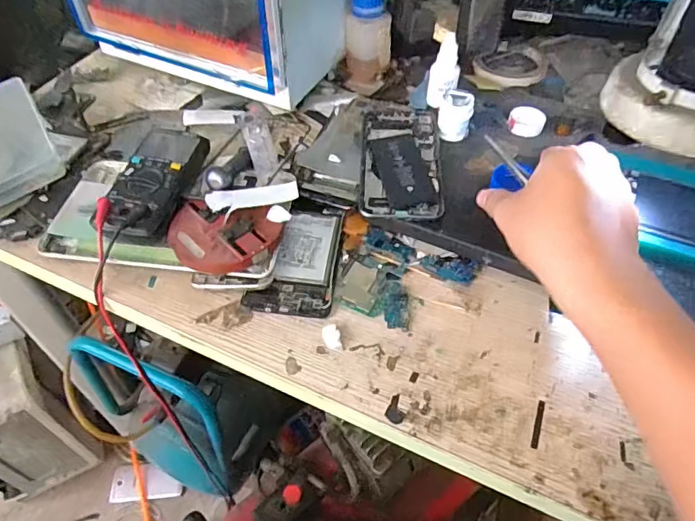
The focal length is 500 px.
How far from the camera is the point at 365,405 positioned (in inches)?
14.14

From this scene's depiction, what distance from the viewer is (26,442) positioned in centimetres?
86.0

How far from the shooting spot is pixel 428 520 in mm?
774

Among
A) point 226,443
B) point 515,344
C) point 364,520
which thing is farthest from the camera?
point 226,443

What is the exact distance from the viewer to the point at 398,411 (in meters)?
0.36

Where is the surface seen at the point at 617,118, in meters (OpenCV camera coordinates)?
(0.175, -0.092, 0.334)

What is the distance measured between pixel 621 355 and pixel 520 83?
424 mm

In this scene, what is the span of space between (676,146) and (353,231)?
0.807 ft

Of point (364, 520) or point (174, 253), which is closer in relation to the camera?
point (174, 253)

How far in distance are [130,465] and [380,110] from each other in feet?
2.97

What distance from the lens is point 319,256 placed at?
1.429 feet

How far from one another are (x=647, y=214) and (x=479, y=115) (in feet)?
0.61

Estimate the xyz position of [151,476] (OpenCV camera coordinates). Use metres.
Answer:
(-0.401, 0.442, 1.021)

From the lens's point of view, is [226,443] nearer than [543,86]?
No

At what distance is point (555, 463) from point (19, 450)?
904 millimetres

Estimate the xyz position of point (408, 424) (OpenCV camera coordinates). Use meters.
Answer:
(0.042, 0.113, 0.351)

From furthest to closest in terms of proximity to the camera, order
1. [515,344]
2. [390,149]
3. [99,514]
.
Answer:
[99,514] → [390,149] → [515,344]

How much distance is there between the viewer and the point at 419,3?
569 millimetres

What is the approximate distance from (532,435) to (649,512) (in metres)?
0.08

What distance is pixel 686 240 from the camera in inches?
16.18

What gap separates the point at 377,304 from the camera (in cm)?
41.1

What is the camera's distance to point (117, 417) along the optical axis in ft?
2.76
